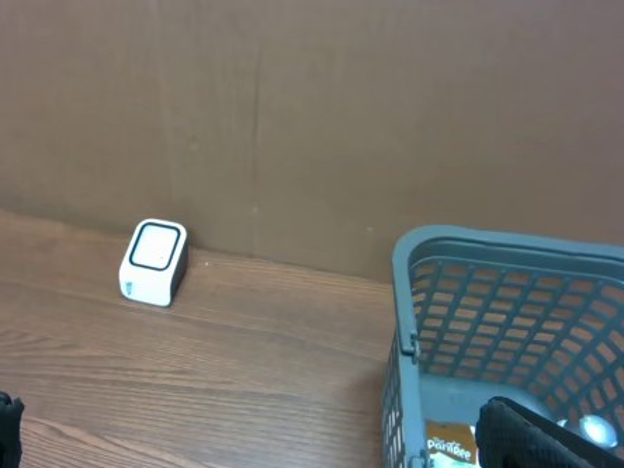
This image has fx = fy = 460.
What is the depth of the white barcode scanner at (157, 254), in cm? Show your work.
True size ≈ 13.8 cm
Endpoints: (142, 301), (168, 222)
Apparent size = √((168 − 142)² + (301 − 222)²) = 83 px
Distance = focal length × true size / apparent size = 460 × 13.8 / 83 = 76.5 cm
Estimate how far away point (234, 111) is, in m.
0.660
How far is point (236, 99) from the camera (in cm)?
64.7
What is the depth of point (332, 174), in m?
0.692
